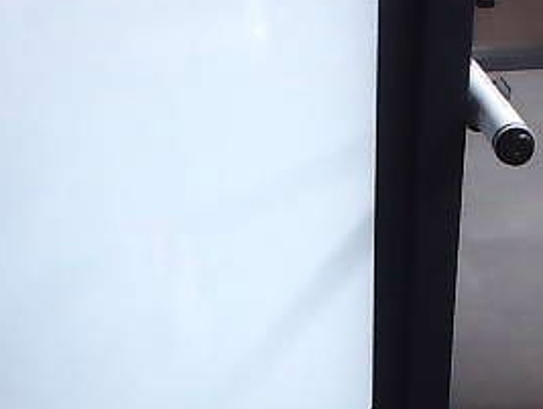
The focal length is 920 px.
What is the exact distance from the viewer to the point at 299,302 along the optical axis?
452mm

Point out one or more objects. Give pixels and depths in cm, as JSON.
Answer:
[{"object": "slim grey marker pen", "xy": [501, 119], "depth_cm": 37.3}]

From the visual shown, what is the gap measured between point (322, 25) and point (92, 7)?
9.4cm

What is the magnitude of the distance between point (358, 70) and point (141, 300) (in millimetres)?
152

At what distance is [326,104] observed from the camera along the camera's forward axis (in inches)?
16.10

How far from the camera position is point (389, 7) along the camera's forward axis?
388mm

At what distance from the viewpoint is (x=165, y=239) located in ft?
1.426

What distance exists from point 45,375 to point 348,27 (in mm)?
228

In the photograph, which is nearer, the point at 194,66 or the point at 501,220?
the point at 194,66

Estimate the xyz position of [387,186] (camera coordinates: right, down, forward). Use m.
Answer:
(0.053, -0.008, 0.422)

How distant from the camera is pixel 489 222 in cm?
223.6

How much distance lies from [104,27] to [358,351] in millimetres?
200

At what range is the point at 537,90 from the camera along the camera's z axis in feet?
9.944

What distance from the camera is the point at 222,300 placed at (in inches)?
17.70

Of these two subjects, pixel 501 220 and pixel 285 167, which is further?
pixel 501 220

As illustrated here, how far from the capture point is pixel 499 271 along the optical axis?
204.1cm

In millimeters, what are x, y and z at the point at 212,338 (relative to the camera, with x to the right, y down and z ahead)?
(-30, 67, 460)
